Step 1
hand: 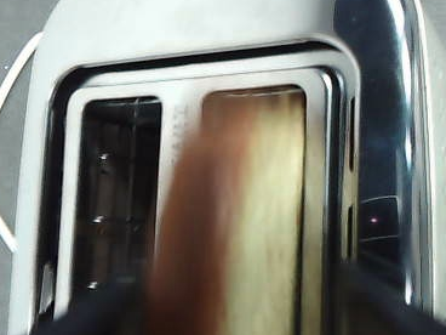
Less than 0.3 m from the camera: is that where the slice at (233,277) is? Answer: yes
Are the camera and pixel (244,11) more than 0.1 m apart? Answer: yes
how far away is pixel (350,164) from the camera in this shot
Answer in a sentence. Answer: Pixel (350,164) is at a depth of 0.152 m.
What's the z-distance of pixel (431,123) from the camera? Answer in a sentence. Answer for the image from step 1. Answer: From where the picture was taken, pixel (431,123) is about 0.156 m away.
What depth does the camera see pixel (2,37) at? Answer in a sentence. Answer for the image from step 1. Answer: Pixel (2,37) appears at a camera distance of 0.516 m.
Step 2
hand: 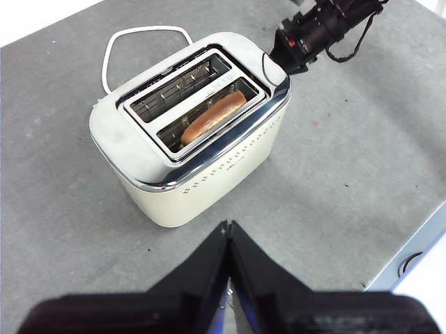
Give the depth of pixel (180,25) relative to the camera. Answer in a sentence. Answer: In this image, the depth of pixel (180,25) is roughly 0.702 m.
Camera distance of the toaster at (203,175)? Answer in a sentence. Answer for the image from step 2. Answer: Along the camera's viewing axis, the toaster at (203,175) is 0.373 m out.
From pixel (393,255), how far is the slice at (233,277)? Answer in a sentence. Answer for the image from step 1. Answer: The slice at (233,277) lies at a distance from pixel (393,255) of about 0.043 m.
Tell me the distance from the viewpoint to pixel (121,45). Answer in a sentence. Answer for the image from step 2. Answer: The camera sees pixel (121,45) at a depth of 0.666 m.
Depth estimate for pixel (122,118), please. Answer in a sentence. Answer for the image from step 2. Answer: The scene depth at pixel (122,118) is 0.374 m.
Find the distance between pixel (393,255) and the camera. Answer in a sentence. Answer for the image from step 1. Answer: Pixel (393,255) sits 0.145 m from the camera.
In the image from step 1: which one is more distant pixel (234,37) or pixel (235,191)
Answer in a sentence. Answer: As for pixel (234,37) and pixel (235,191), the farther away is pixel (234,37).
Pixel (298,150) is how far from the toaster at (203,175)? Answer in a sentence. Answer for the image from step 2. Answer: From the toaster at (203,175) to pixel (298,150) it is 0.262 m.
